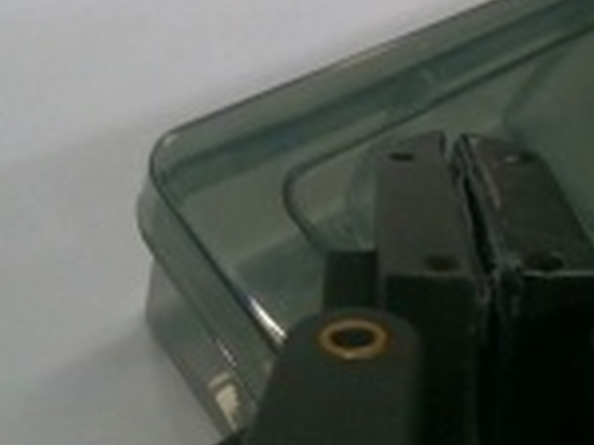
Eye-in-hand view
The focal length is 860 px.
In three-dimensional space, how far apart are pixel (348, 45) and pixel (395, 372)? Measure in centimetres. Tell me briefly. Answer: A straight line from pixel (348, 45) to pixel (395, 372) would be 13.9 cm long.
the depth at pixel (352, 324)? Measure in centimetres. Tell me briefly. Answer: The distance between the lens and pixel (352, 324) is 7.5 cm.
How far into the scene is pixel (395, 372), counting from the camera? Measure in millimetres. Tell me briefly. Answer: Pixel (395, 372) lies at roughly 68 mm from the camera.
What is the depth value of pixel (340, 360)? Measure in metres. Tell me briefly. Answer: The estimated depth of pixel (340, 360) from the camera is 0.070 m.
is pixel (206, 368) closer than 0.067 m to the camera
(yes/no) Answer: no
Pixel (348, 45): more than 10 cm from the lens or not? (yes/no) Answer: yes
